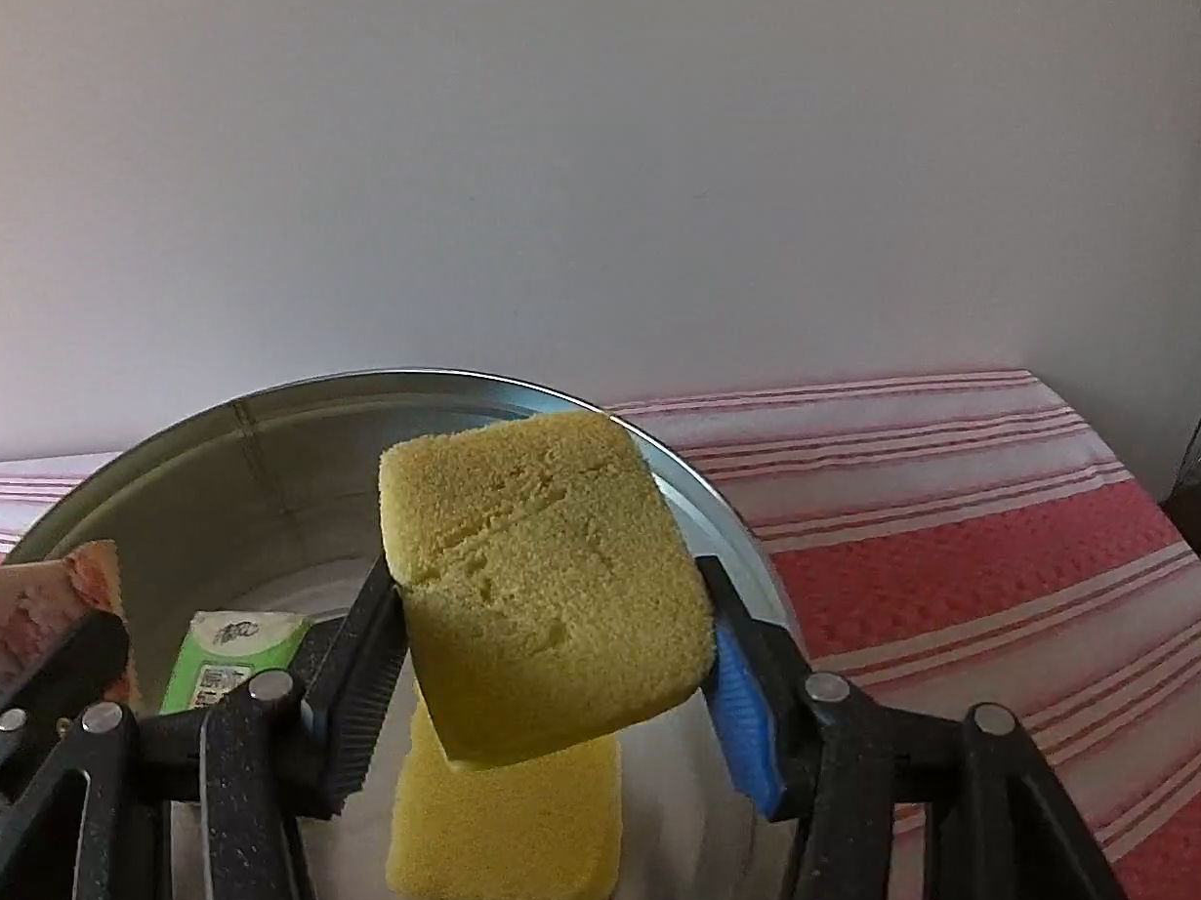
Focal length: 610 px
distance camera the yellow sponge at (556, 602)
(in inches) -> About 4.0 inches from the camera.
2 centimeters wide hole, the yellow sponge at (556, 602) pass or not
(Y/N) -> N.
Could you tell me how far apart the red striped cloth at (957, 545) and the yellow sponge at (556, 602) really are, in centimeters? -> 21.9 centimeters or so.
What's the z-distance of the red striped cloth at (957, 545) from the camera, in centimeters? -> About 21.6 centimeters from the camera.
